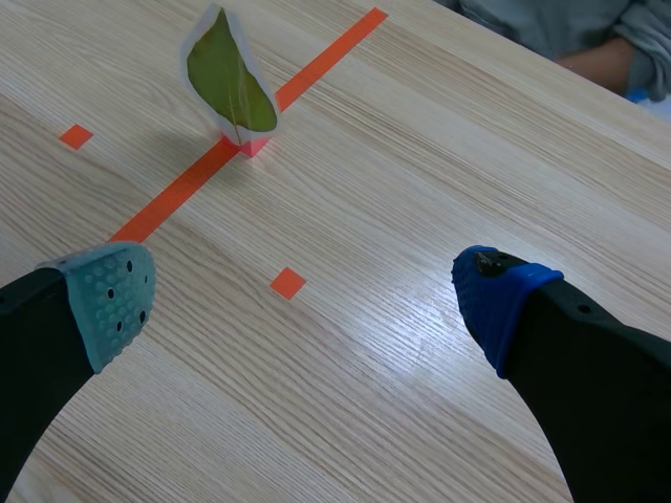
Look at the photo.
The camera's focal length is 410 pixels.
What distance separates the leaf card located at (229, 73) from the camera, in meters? Approx. 0.268 meters.
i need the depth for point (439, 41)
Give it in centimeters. Approx. 45.7 centimeters.
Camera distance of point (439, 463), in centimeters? Approx. 26.2 centimeters.
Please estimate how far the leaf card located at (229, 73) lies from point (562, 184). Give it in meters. Approx. 0.310 meters.
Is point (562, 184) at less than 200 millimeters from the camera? No.
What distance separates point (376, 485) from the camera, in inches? Approx. 9.9 inches.
